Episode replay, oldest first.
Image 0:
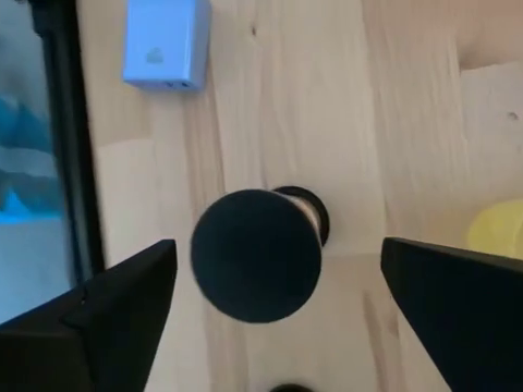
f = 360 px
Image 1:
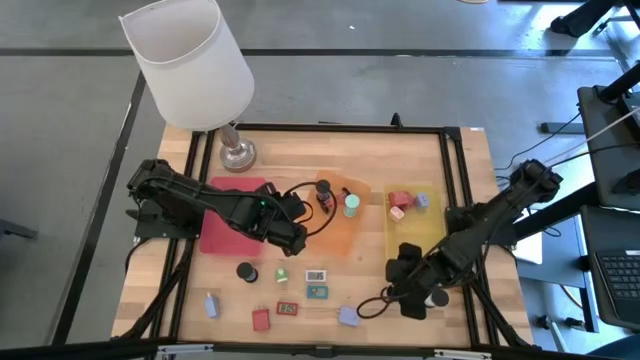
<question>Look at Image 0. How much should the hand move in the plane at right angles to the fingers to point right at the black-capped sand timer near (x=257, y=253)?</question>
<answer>Left 8 millimetres; up 2 millimetres.</answer>
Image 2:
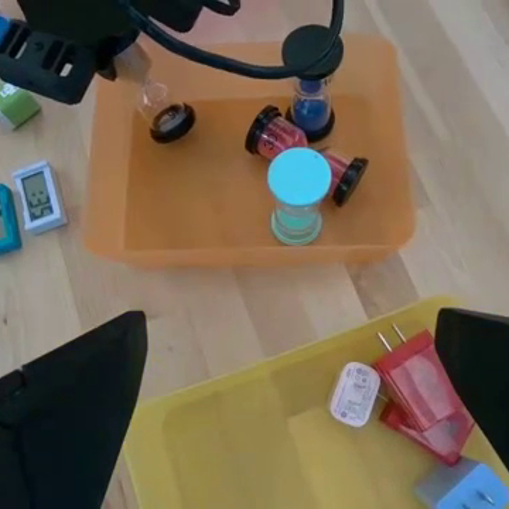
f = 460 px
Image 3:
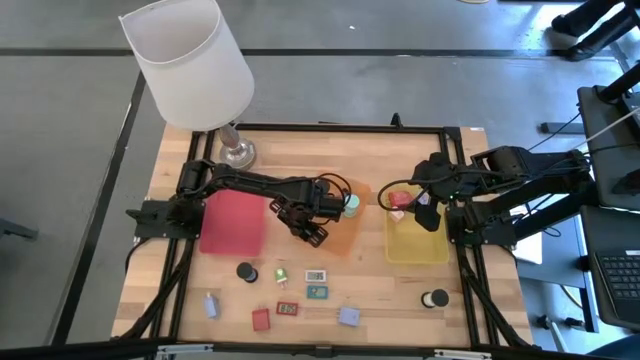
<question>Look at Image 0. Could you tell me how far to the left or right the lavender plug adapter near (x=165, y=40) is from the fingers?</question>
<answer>Left 59 millimetres.</answer>
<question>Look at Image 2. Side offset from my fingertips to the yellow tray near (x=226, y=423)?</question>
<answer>Left 31 millimetres.</answer>
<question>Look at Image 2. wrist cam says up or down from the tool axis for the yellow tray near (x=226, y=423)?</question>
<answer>Down.</answer>
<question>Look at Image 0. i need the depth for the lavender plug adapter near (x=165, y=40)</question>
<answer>Approx. 204 millimetres.</answer>
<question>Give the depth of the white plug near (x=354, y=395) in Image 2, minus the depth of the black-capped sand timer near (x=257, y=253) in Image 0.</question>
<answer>217 millimetres.</answer>
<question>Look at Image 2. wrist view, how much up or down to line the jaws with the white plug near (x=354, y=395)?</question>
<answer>Down 152 millimetres.</answer>
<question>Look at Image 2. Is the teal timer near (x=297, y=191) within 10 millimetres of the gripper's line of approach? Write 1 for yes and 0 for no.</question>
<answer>0</answer>
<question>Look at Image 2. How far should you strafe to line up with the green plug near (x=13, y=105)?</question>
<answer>Left 239 millimetres.</answer>
